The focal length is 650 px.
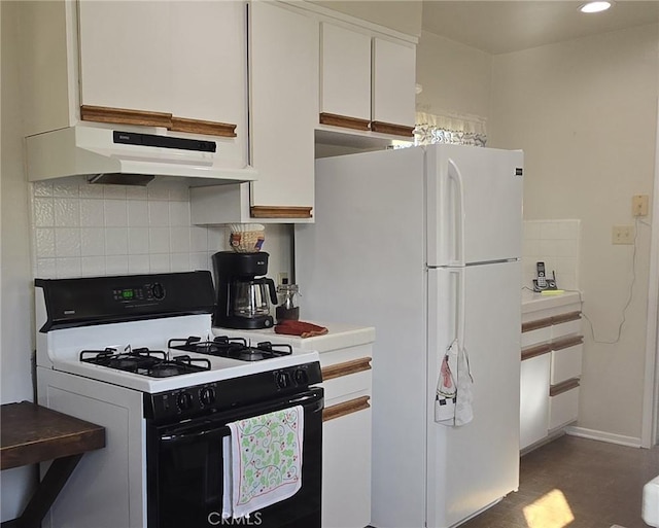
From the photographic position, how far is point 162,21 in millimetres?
2141

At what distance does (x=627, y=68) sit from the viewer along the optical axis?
3834 millimetres

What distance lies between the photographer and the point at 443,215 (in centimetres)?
255

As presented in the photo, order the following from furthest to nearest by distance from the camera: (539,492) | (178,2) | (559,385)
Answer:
(559,385) → (539,492) → (178,2)

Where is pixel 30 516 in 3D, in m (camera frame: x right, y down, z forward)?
(-0.94, 0.79, 2.06)

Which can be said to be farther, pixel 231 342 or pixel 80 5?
pixel 231 342

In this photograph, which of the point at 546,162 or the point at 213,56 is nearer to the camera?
the point at 213,56

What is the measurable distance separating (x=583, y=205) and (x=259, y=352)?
2.64 metres

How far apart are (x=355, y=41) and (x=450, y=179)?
768 millimetres

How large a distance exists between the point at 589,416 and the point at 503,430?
4.50ft

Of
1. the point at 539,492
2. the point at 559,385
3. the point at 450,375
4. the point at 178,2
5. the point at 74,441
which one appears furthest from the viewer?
the point at 559,385

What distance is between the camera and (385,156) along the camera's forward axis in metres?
2.70

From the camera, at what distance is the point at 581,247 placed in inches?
159

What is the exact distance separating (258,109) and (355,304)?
92 centimetres

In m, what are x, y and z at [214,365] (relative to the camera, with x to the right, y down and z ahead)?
(-0.36, 0.32, 2.03)

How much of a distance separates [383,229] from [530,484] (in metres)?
1.62

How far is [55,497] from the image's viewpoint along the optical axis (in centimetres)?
199

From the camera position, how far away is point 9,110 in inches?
83.7

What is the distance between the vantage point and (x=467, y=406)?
2.59 meters

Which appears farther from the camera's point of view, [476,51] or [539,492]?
[476,51]

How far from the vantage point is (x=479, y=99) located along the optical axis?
4.30m

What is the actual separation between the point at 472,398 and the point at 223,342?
104cm

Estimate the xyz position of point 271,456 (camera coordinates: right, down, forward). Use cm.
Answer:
(-18, 59, 199)
